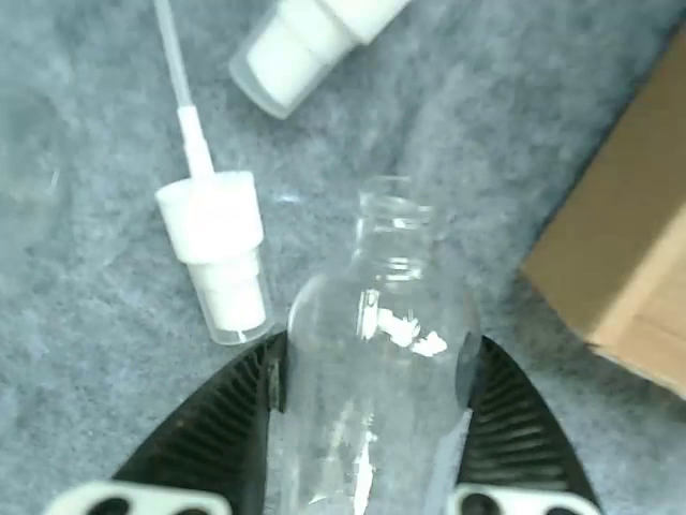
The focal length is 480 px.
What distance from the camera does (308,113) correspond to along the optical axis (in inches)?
4.71

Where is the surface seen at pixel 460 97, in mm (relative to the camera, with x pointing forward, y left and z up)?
(118, -26, 39)

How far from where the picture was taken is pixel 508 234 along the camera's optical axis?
0.131 meters

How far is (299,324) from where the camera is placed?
113mm

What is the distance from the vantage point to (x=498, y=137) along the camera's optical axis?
12.2 centimetres

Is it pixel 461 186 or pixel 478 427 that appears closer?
pixel 478 427

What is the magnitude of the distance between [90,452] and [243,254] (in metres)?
0.096

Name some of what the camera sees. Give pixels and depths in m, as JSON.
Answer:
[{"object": "bare bottle", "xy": [375, 306], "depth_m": 0.106}]

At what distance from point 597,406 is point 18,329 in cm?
17.7

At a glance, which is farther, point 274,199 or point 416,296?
point 274,199

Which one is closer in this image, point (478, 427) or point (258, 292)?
point (478, 427)

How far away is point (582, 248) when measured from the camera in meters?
0.108

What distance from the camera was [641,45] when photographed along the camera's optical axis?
114 mm

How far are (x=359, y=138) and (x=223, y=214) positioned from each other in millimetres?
39

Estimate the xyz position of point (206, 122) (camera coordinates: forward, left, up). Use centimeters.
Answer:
(12.1, 3.7, 3.4)

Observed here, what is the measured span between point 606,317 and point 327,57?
7.7 centimetres

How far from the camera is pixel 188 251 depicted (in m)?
0.115

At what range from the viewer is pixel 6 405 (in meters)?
0.152
